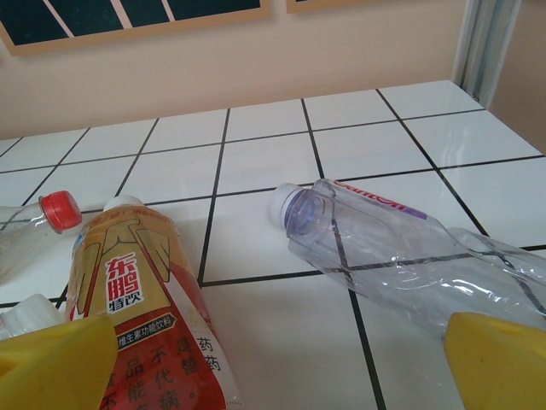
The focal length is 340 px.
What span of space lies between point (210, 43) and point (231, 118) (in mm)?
96

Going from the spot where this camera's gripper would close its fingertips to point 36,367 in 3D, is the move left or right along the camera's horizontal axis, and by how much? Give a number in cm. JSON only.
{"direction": "left", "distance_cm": 4.8}

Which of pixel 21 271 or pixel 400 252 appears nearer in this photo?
pixel 400 252

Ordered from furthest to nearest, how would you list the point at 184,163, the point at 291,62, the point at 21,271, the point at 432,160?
the point at 291,62 → the point at 184,163 → the point at 432,160 → the point at 21,271

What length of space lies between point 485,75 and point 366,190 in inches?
11.19

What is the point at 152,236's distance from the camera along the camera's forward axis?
0.18 meters

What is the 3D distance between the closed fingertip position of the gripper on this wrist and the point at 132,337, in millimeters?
68

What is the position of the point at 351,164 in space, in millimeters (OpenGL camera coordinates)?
(75, 42, -318)

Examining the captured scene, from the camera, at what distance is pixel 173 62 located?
0.43 meters

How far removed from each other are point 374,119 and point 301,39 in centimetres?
14.3

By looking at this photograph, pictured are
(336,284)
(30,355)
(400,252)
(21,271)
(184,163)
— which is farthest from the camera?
(184,163)

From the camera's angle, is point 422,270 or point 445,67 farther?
point 445,67

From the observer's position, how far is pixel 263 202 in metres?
0.29

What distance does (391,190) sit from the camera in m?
0.28

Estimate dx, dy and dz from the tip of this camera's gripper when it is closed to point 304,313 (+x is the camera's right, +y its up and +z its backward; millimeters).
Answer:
(17, -29, -109)

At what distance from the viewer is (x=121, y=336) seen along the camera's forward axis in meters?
0.13

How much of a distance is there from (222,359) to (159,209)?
0.20 metres

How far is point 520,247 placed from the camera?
21.9 centimetres

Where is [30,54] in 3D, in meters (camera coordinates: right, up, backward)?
(-0.304, 0.194, -0.419)

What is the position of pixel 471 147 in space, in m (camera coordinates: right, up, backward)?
(0.187, 0.058, -0.315)

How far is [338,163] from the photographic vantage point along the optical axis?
32.2 centimetres

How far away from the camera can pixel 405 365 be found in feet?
0.56

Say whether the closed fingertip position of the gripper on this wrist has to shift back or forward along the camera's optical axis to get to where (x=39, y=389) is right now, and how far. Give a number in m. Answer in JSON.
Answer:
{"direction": "back", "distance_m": 0.028}

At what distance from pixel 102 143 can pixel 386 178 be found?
0.35 metres

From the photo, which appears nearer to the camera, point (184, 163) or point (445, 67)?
point (184, 163)

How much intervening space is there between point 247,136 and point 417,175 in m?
0.19

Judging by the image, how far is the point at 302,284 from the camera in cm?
21.9
